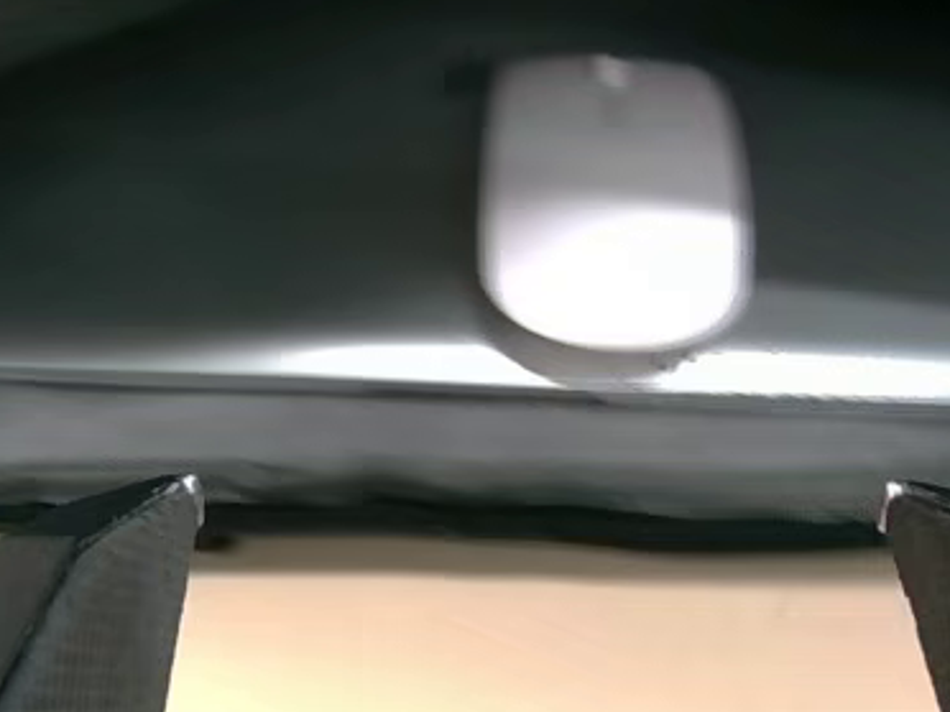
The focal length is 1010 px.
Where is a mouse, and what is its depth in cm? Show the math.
Pixel: (616, 185)
Edge pixels: (481, 204), (749, 204)
Span in the image = 749 - 481 = 268 px
Physical span ≈ 5.5 cm
Depth = focal length · physical span / span in the image = 1010 · 5.5 / 268 = 20.7 cm
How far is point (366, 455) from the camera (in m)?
0.18
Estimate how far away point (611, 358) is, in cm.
18.8
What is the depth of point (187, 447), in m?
0.18
